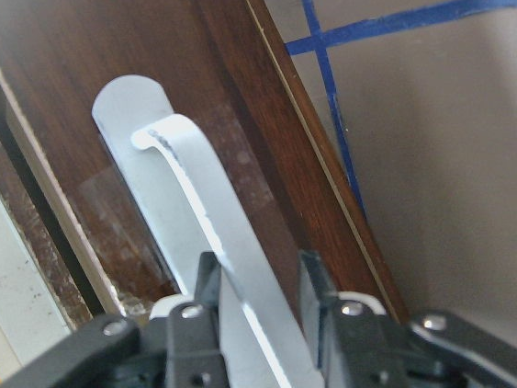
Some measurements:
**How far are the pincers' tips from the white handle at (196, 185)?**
The white handle at (196, 185) is 1.8in away.

